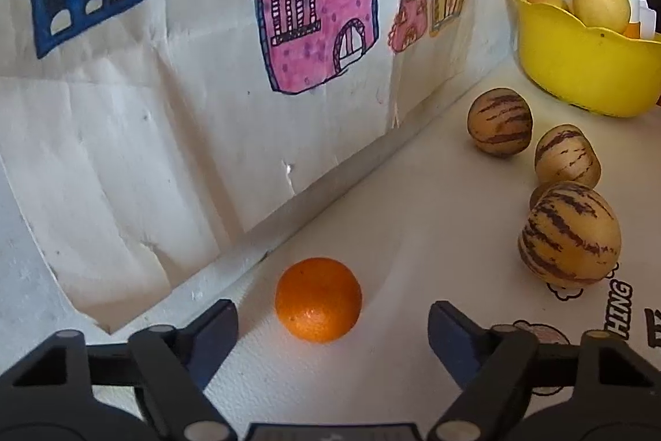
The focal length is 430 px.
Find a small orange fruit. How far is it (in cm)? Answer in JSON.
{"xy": [320, 297], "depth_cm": 15.1}
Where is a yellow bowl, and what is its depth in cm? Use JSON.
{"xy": [599, 70], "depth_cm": 32.4}
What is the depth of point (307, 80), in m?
0.17
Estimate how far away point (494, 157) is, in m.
0.29
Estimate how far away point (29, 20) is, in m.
0.08
